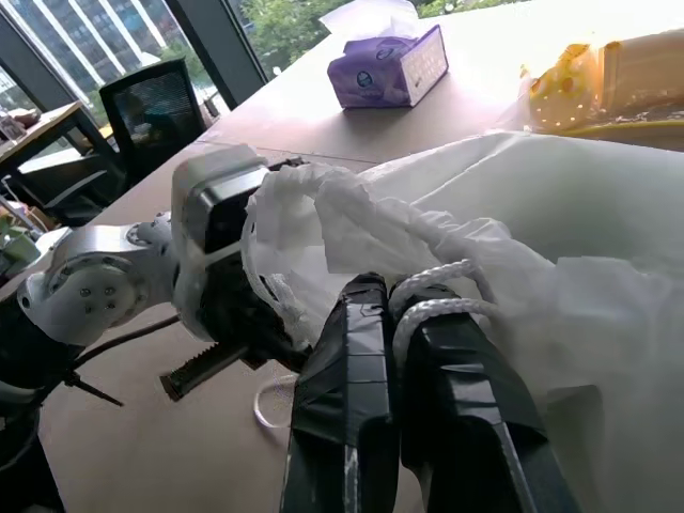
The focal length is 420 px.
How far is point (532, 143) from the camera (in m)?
0.156
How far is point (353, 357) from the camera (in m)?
0.061
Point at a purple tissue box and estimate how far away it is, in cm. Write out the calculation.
Position in the image: (383, 72)
Edges: (332, 82), (446, 62)
Apparent span = √((446 - 332)² + (82 - 62)²) = 116 px
Real span ≈ 13.9 cm
Depth = focal length · real span / apparent span = 420 · 13.9 / 116 = 50.3 cm
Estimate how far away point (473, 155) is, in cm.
16.5
